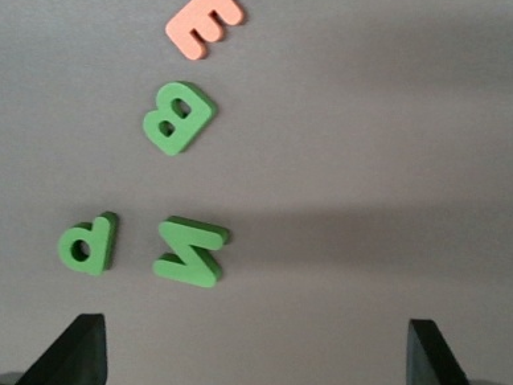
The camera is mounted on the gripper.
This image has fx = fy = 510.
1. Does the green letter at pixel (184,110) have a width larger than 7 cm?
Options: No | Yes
No
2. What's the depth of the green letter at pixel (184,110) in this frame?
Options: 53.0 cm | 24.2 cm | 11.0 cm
24.2 cm
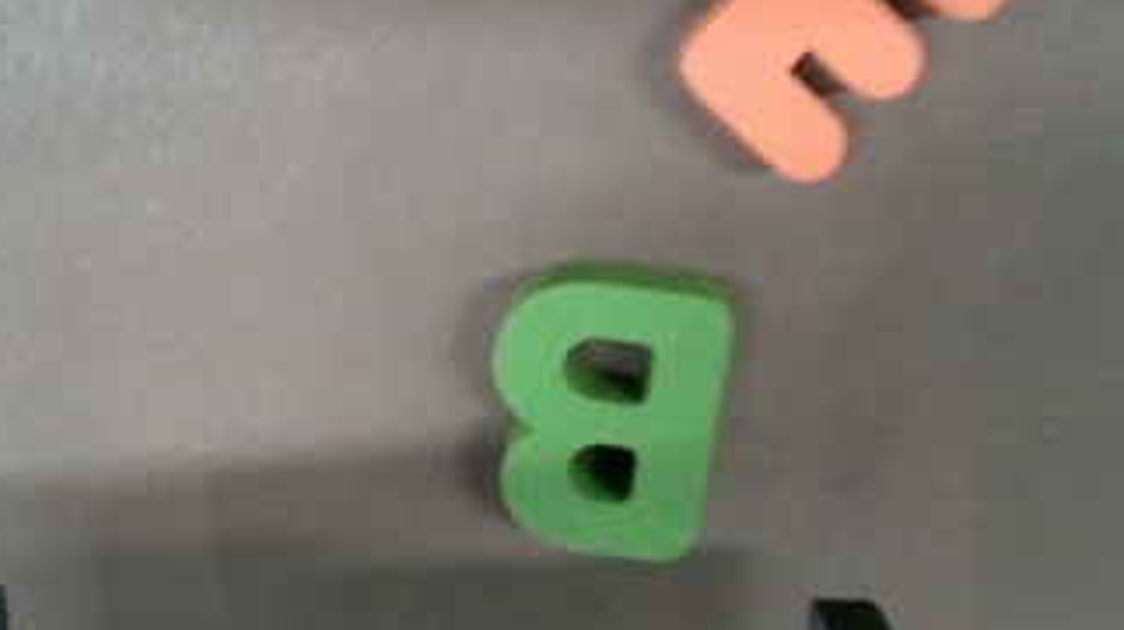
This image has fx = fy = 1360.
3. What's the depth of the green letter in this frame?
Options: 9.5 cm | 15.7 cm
15.7 cm
